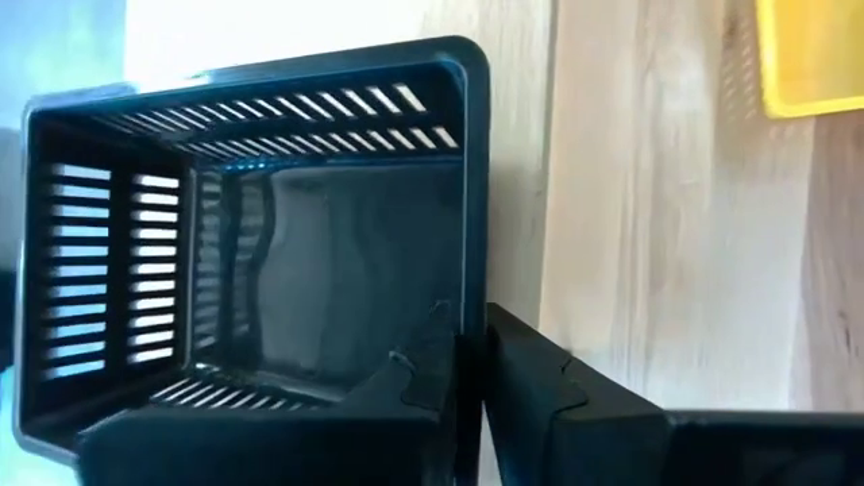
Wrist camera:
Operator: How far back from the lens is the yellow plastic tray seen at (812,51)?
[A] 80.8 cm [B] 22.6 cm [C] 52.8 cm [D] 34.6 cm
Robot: [B]
